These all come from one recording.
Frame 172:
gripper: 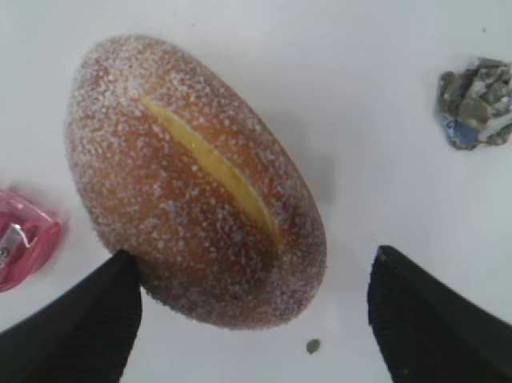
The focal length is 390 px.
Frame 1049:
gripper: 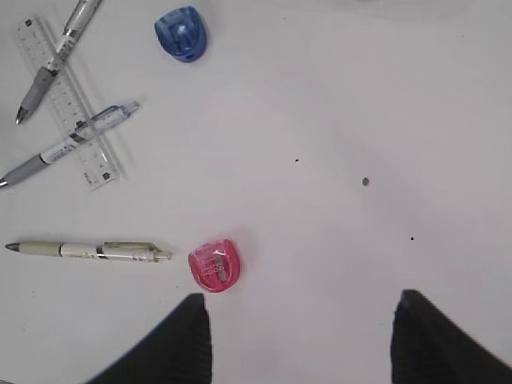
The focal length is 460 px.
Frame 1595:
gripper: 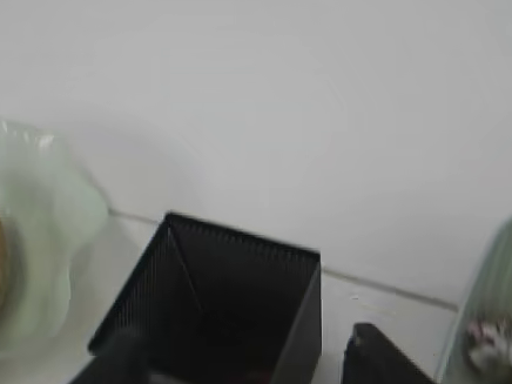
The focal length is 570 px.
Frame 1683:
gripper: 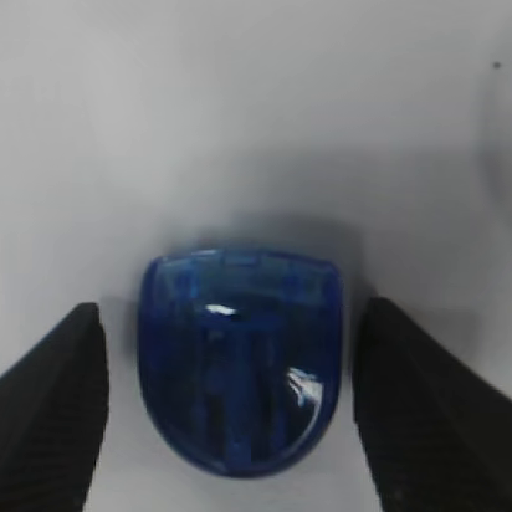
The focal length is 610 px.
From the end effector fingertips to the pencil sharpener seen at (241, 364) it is 14 mm.
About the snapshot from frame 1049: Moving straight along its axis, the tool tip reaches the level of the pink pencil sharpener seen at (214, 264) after 221 mm.
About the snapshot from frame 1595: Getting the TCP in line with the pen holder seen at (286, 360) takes 18 mm right and 66 mm down.
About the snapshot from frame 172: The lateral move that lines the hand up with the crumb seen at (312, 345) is 27 mm right.
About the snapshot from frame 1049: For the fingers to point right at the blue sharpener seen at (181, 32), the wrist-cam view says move up.
